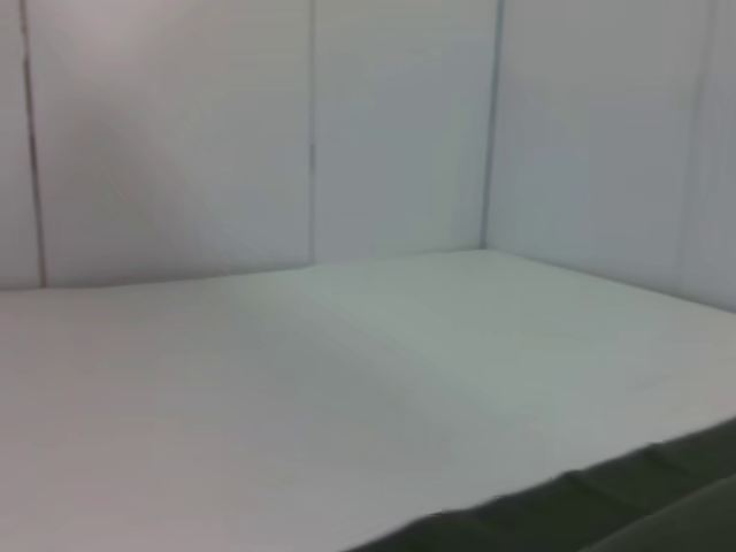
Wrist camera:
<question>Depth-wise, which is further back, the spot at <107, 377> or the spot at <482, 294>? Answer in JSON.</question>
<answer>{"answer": "spot at <482, 294>"}</answer>
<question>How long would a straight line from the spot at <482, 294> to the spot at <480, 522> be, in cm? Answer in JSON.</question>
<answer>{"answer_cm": 57.9}</answer>
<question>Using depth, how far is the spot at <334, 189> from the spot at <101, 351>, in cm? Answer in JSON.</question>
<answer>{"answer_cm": 51.8}</answer>
